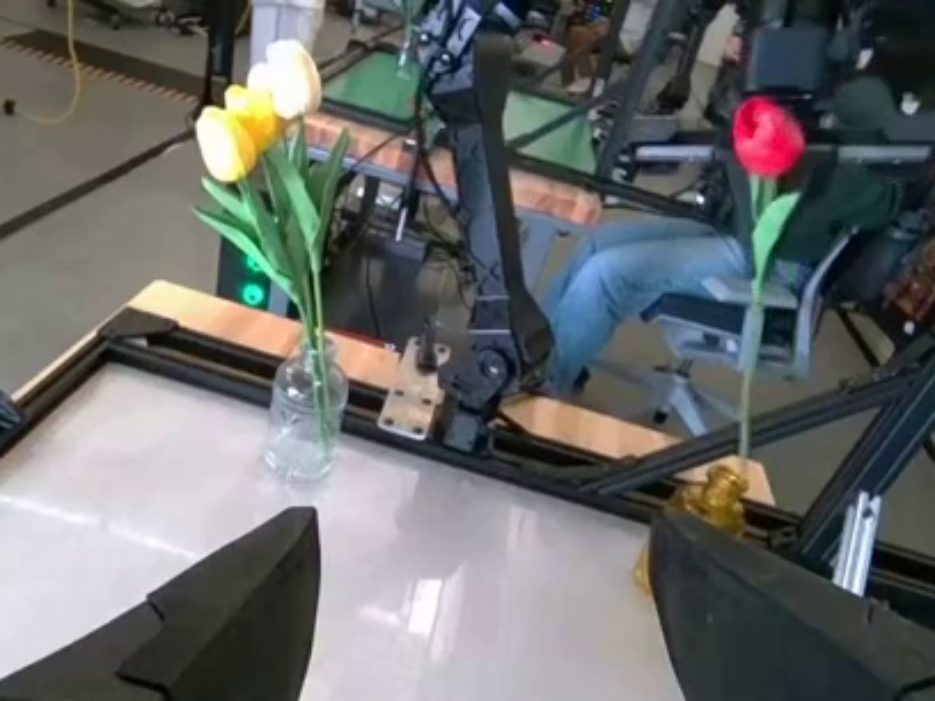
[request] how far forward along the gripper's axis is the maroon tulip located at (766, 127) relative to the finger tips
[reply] 0.376 meters
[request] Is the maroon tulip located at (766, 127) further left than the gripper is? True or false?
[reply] False
